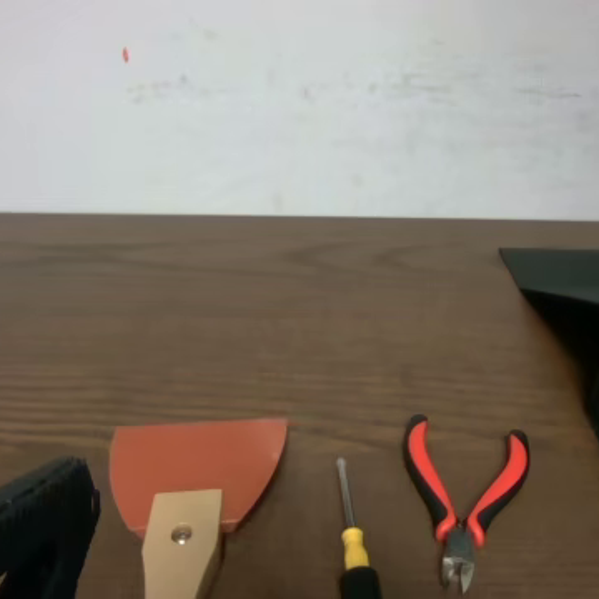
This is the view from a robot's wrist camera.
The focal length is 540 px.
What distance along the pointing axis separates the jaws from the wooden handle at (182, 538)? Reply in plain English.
Along where the gripper points, the separation between its tips and the wooden handle at (182, 538) is 11.0 centimeters.
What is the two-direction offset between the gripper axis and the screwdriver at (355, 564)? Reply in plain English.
The in-plane displacement from the gripper axis to the screwdriver at (355, 564) amounts to 0.3 centimeters left and 14.8 centimeters down.
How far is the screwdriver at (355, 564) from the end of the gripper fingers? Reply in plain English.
From the fingertips, the distance to the screwdriver at (355, 564) comes to 17.9 centimeters.
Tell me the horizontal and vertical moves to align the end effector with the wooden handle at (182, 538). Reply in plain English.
To point right at the wooden handle at (182, 538), I need to shift 8.6 centimeters left and 14.3 centimeters down.
